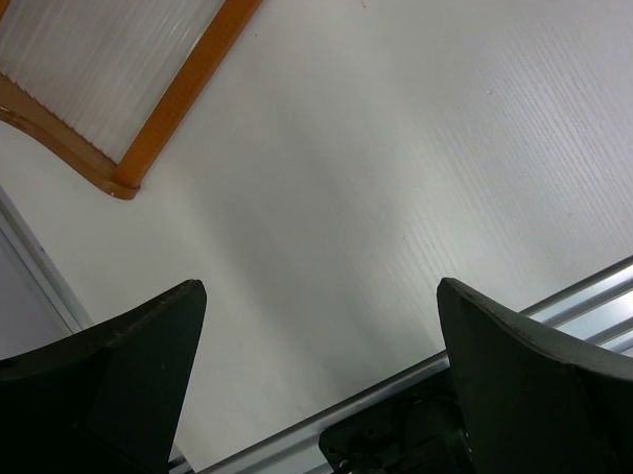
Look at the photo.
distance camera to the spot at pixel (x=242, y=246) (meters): 0.350
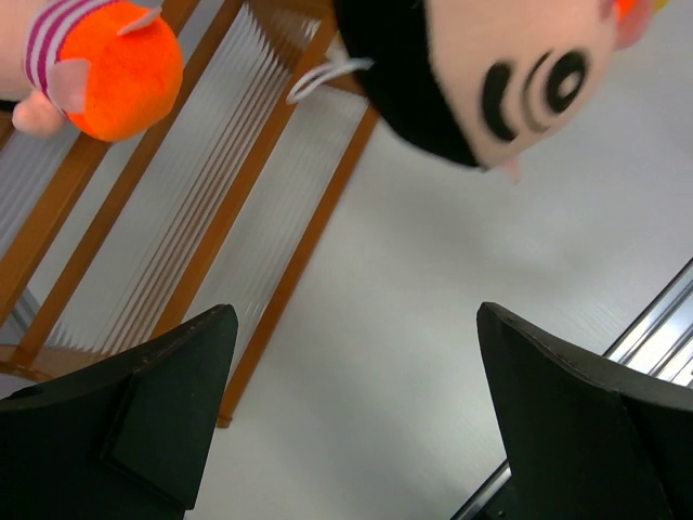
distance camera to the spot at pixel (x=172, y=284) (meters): 0.575
